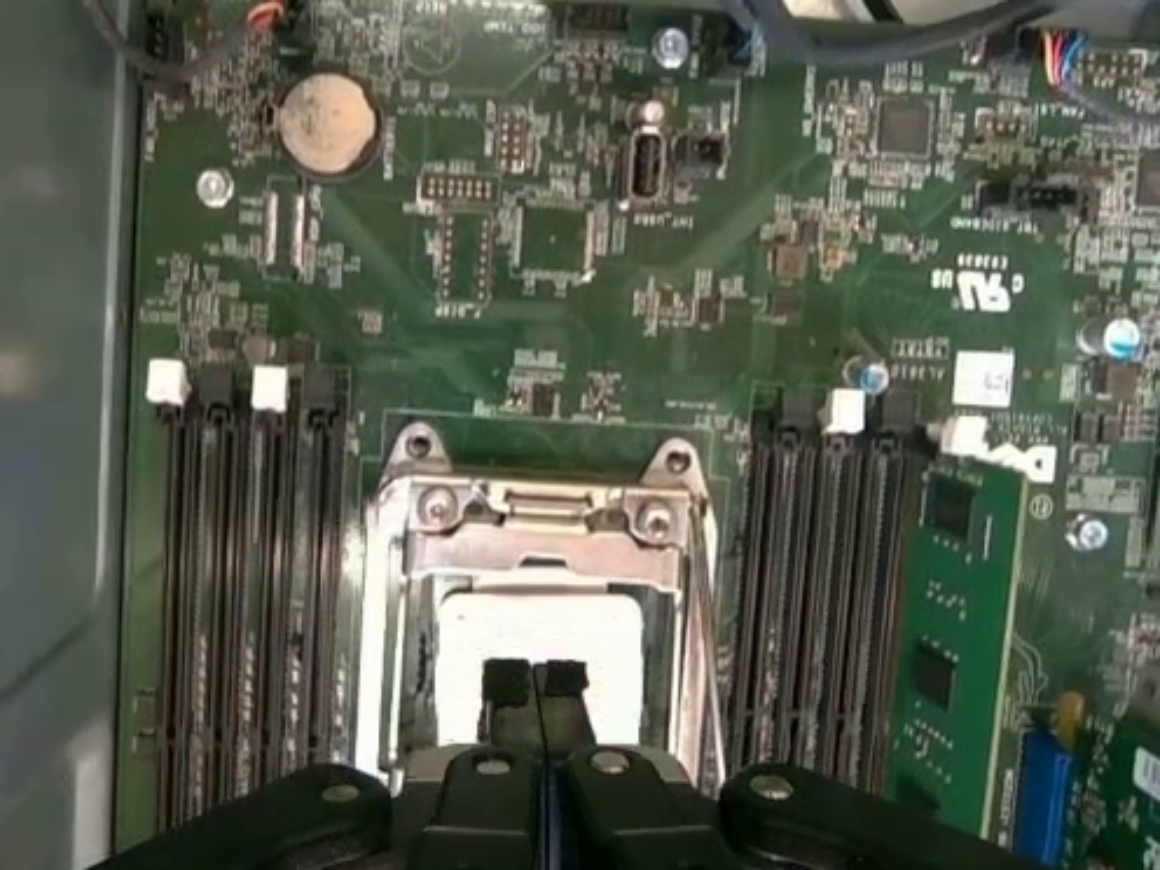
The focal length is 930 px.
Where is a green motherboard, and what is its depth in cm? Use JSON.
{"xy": [576, 235], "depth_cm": 19.8}
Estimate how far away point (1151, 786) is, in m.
0.174
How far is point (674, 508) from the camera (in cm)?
19.6
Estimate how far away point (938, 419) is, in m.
0.202
